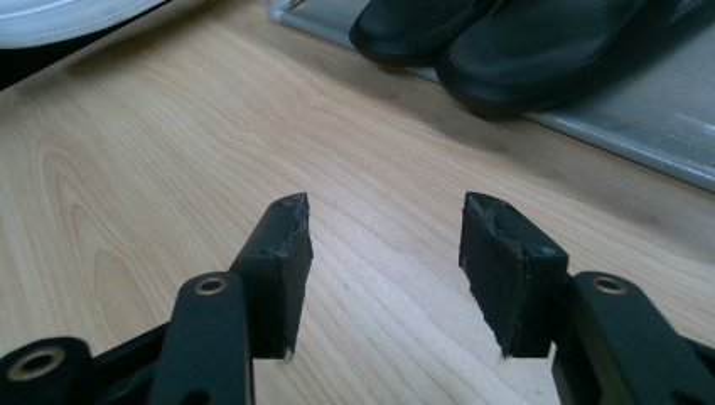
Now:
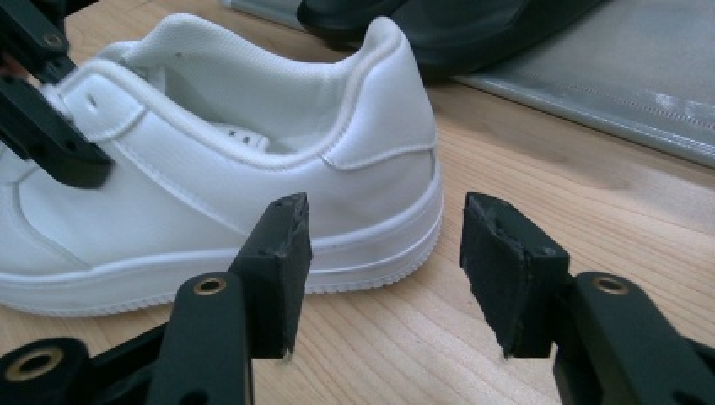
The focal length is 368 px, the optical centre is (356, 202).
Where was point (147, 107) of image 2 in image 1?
moved
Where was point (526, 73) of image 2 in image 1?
[608, 112]
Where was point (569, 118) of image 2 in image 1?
[659, 170]
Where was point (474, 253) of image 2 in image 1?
on the gripper
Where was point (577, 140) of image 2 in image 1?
[670, 198]
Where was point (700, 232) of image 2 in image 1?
out of view
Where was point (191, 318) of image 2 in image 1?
on the gripper
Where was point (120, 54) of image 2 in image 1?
moved
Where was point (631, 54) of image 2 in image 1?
out of view
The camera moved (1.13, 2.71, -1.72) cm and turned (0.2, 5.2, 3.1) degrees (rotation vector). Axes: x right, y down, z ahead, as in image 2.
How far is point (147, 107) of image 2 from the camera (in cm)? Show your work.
Same point in image 1: it moved, so can't triangulate
Estimated depth ≈ 13.2 cm
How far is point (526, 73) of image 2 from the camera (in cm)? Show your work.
Same point in image 1: (608, 112)
Lens distortion: small
Corrected for the turn = (608, 112) rotated by (-0.2, -5.2, -3.1) degrees = (557, 106)
Disparity in y = 106 − 73 = 33 px
Pixels from centre = 106 − 202 = -96 px
Depth = (focal length × move down − pixels from centre × move ahead) / disparity = (368 × 2.71 − (-96) × (-1.72)) / 33 = (997.28 − 165.12) / 33 = 832.16 / 33 = 25.2 cm
